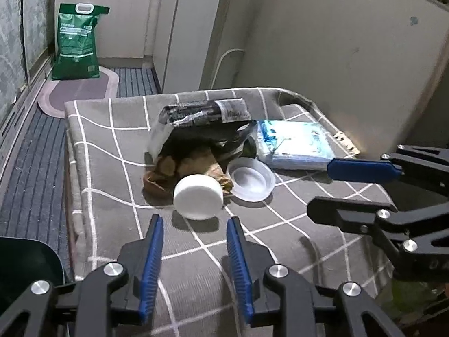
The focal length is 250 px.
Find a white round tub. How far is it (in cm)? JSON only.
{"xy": [197, 201], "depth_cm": 15.1}
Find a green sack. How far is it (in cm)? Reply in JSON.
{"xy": [76, 42], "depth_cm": 108.6}
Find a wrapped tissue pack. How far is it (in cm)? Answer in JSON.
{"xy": [294, 143], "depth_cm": 22.0}
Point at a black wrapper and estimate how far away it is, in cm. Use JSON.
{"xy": [200, 113], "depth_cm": 16.4}
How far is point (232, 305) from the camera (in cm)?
11.0
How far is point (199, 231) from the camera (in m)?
0.150
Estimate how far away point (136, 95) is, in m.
1.171
